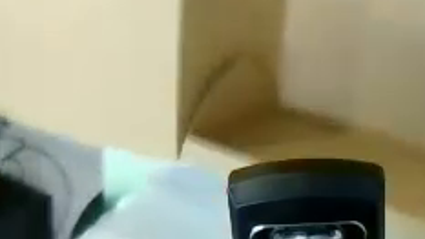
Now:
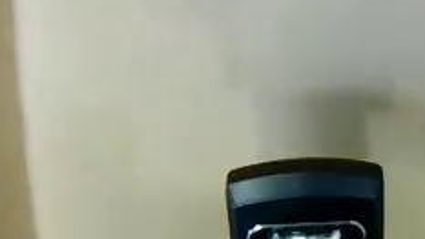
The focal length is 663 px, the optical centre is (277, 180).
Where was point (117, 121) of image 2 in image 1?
out of view
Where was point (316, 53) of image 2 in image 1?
out of view
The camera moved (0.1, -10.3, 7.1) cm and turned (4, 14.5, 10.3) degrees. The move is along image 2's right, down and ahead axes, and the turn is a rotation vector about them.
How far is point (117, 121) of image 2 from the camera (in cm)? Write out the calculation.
Match in image 1: out of view, so can't triangulate
Depth ≈ 22.0 cm
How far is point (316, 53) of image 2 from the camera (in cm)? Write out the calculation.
Match in image 1: out of view, so can't triangulate
Depth ≈ 19.5 cm
